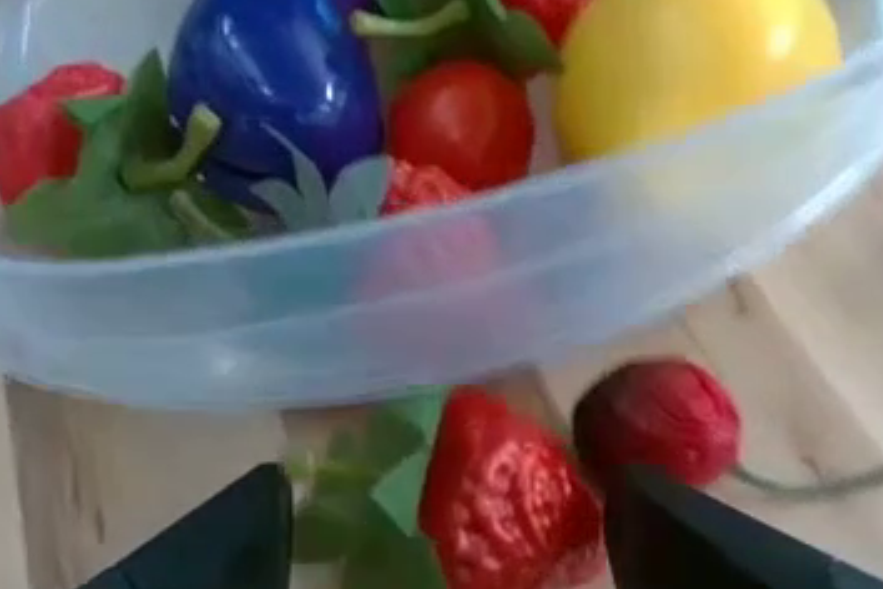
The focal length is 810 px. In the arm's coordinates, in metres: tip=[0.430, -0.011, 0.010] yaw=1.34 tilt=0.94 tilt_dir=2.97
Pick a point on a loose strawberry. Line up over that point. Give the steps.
Loose strawberry: at (492, 517)
Going straight down, the gripper lands at: (459, 498)
Gap right in the image ≈ 0.005 m
Gap up in the image ≈ -0.002 m
Image right, in the arm's axes = (cos(yaw), sin(yaw)) = (cos(1.34), sin(1.34)) = (0.229, 0.973)
Image up, in the arm's axes = (-sin(yaw), cos(yaw)) = (-0.973, 0.229)
Move = gap right × image right + gap up × image up = 0.005 × (0.229, 0.973) + (-0.002) × (-0.973, 0.229) = (0.003, 0.004) m
Goal = tip + move = (0.430, -0.011) + (0.003, 0.004) = (0.433, -0.007) m
Distance to move = √(0.003² + 0.004²) = 0.005 m
Already lined up (within 0.02 m)? 0.005 < 0.02, so yes
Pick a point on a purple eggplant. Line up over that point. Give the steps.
Purple eggplant: at (268, 43)
Going straight down, the gripper lands at: (459, 498)
Gap right in the image ≈ -0.025 m
Gap up in the image ≈ 0.064 m
Image right, in the arm's axes = (cos(yaw), sin(yaw)) = (cos(1.34), sin(1.34)) = (0.229, 0.973)
Image up, in the arm's axes = (-sin(yaw), cos(yaw)) = (-0.973, 0.229)
Move = gap right × image right + gap up × image up = -0.025 × (0.229, 0.973) + 0.064 × (-0.973, 0.229) = (-0.068, -0.010) m
Goal = tip + move = (0.430, -0.011) + (-0.068, -0.010) = (0.362, -0.021) m
Distance to move = √((-0.068)² + (-0.010)²) = 0.069 m
Already lined up (within 0.02 m)? 0.069 ≥ 0.02, so no
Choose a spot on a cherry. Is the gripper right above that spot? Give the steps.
Cherry: at (662, 425)
Going straight down, the gripper lands at: (459, 498)
Gap right in the image ≈ 0.029 m
Gap up in the image ≈ 0.011 m
Image right, in the arm's axes = (cos(yaw), sin(yaw)) = (cos(1.34), sin(1.34)) = (0.229, 0.973)
Image up, in the arm's axes = (-sin(yaw), cos(yaw)) = (-0.973, 0.229)
Move = gap right × image right + gap up × image up = 0.029 × (0.229, 0.973) + 0.011 × (-0.973, 0.229) = (-0.004, 0.031) m
Goal = tip + move = (0.430, -0.011) + (-0.004, 0.031) = (0.426, 0.020) m
Distance to move = √((-0.004)² + 0.031²) = 0.031 m
Lined up (within 0.02 m)? 0.031 ≥ 0.02, so no
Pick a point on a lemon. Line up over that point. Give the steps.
Lemon: at (682, 31)
Going straight down, the gripper lands at: (459, 498)
Gap right in the image ≈ 0.035 m
Gap up in the image ≈ 0.057 m
Image right, in the arm's axes = (cos(yaw), sin(yaw)) = (cos(1.34), sin(1.34)) = (0.229, 0.973)
Image up, in the arm's axes = (-sin(yaw), cos(yaw)) = (-0.973, 0.229)
Move = gap right × image right + gap up × image up = 0.035 × (0.229, 0.973) + 0.057 × (-0.973, 0.229) = (-0.047, 0.047) m
Goal = tip + move = (0.430, -0.011) + (-0.047, 0.047) = (0.383, 0.036) m
Distance to move = √((-0.047)² + 0.047²) = 0.066 m
Already lined up (within 0.02 m)? 0.066 ≥ 0.02, so no
